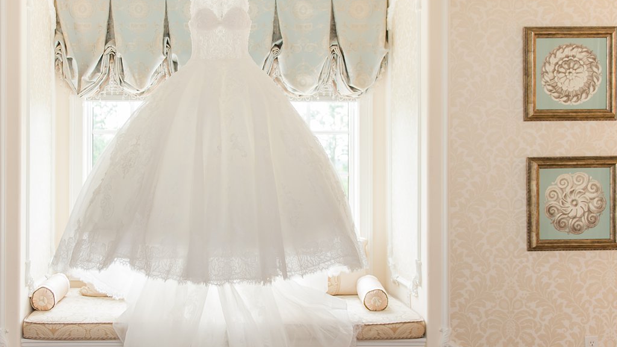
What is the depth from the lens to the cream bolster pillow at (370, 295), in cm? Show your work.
Edges: (372, 275), (372, 311)
Physical size across the line of sight ≈ 22.1 cm
Size in pixels = 311 − 275 = 36 px
Focal length ≈ 590 px
Depth = focal length × physical size / size in pixels = 590 × 22.1 / 36 = 362.2 cm
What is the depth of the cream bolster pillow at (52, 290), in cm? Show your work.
Edges: (33, 308), (67, 276)
Physical size across the line of sight ≈ 28.1 cm
Size in pixels = √((67 − 33)² + (308 − 276)²) = 47 px
Depth = focal length × physical size / size in pixels = 590 × 28.1 / 47 = 352.7 cm
